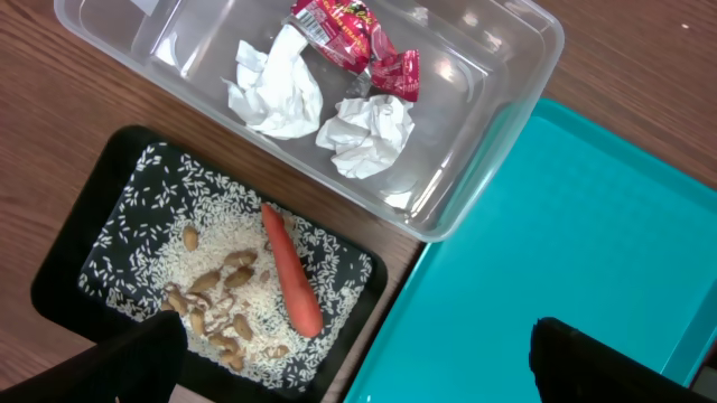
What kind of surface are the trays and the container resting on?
They are resting on a brown surface with a wood-grain look.
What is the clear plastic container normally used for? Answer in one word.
Storage
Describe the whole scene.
A black tray at the lower left holds scattered white rice-like grains, some peanuts and a carrot. Above it is a clear plastic container with crumpled white paper and a red wrapper inside, and an empty teal tray is on the right. Two dark gripper fingers reach in from the bottom edge.
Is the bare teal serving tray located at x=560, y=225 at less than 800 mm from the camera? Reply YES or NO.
YES.
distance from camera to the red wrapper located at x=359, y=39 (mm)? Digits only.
319
